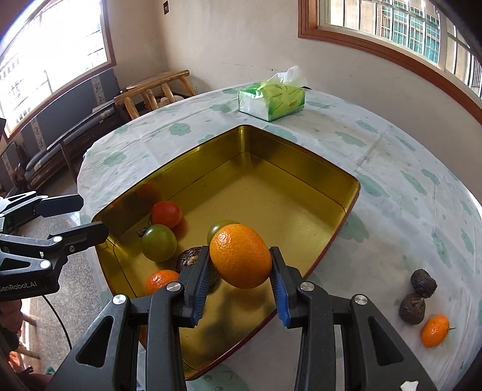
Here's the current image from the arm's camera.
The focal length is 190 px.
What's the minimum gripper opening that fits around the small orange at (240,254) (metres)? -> 0.031m
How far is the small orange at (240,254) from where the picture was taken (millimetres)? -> 96mm
